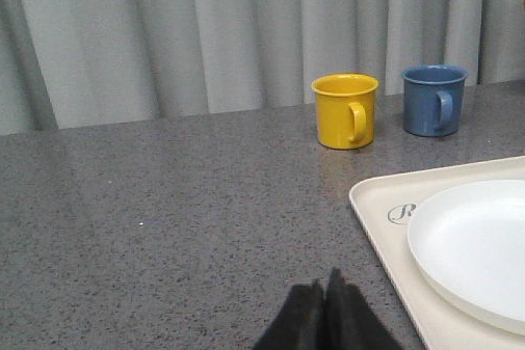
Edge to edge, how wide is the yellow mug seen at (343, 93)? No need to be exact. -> approximately 0.07 m
